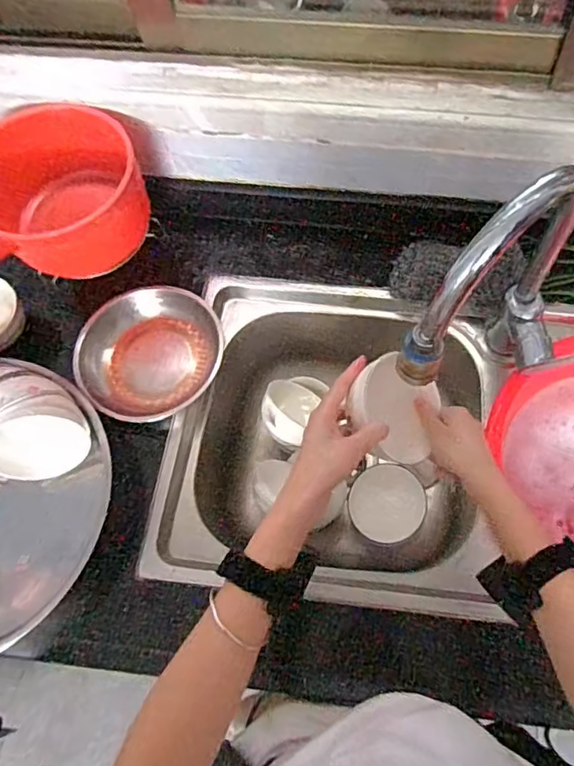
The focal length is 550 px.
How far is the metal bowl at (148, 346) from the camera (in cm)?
69.0
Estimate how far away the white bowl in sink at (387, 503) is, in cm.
80.4
